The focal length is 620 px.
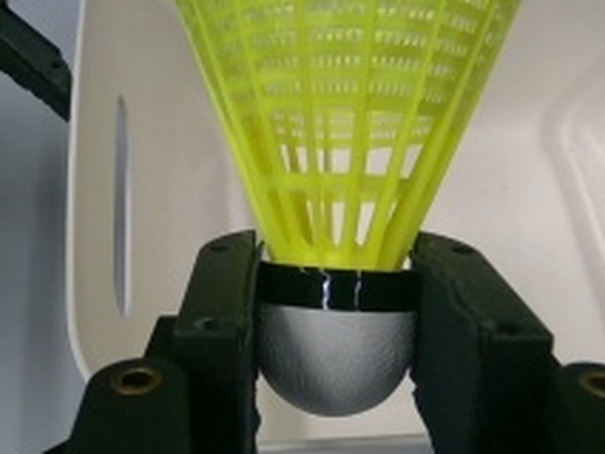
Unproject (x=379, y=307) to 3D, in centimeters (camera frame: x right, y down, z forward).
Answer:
(1.0, 1.1, 8.6)

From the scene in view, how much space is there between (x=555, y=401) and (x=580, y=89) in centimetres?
30.9

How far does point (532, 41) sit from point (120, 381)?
0.958 ft

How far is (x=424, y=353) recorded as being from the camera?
8.8 cm

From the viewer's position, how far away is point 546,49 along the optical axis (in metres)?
0.31

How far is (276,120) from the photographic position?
7.4 cm

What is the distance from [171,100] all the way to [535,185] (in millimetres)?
197

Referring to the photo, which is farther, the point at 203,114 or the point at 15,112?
the point at 15,112

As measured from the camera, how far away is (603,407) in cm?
6.2

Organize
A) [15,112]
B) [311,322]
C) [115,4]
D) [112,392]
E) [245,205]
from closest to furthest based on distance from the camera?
[112,392] < [311,322] < [115,4] < [245,205] < [15,112]

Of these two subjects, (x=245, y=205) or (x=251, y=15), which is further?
(x=245, y=205)

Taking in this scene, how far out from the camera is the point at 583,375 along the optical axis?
0.07 m

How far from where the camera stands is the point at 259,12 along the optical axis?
0.07 m

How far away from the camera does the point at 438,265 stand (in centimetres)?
8.8

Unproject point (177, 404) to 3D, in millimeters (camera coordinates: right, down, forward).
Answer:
(-13, 18, 62)

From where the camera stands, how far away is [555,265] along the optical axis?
319mm

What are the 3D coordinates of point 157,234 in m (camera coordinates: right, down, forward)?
(-0.059, 0.003, 0.249)

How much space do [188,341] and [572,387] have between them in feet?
0.13

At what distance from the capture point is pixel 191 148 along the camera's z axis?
1.005 ft

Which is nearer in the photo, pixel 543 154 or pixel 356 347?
pixel 356 347

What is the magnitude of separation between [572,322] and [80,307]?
0.802 feet

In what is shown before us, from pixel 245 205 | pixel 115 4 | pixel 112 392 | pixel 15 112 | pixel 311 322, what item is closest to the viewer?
pixel 112 392

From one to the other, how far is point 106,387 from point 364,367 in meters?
0.04
